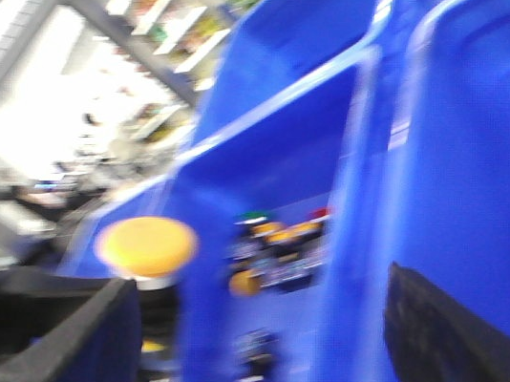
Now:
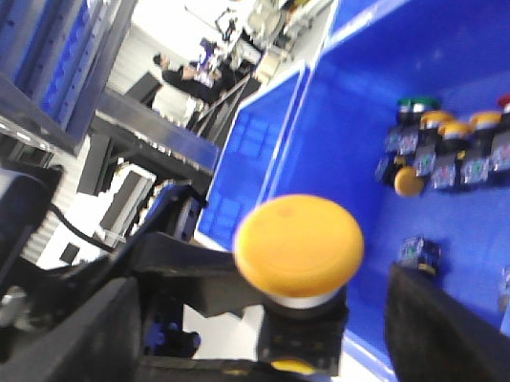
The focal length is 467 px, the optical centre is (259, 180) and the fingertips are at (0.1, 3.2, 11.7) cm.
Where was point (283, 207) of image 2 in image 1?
[139, 222]
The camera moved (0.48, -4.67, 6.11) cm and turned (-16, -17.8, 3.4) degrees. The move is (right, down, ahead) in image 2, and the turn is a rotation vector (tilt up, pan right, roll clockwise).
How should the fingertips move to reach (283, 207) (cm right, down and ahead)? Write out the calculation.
Match in image 1: (139, 222)
Lens distortion: small
Without the rotation = (139, 222) rotated by (16, 17.8, -3.4) degrees = (286, 93)
Parallax in y = 93 - 207 = -114 px
Pixels from centre = 93 - 180 = -87 px
Depth = (focal length * move down - pixels from centre * move ahead) / parallax = (467 * (-4.67) - (-87) * 6.11) / (-114) = (-2180.89 - (-531.57)) / (-114) = -1649.32 / (-114) = 14.5 cm
Right of the camera = (x - centre x) * depth / focal length = (283 - 259) * 14.5 / 467 = 0.7 cm
Down from the camera = (y - centre y) * depth / focal length = (207 - 180) * 14.5 / 467 = 0.8 cm
From the fingertips = (right, down, depth) - fingertips = (0.7, 0.8, 14.5) - (0.1, 3.2, 11.7) = (0.6, -2.4, 2.8) cm
Between the fingers? no
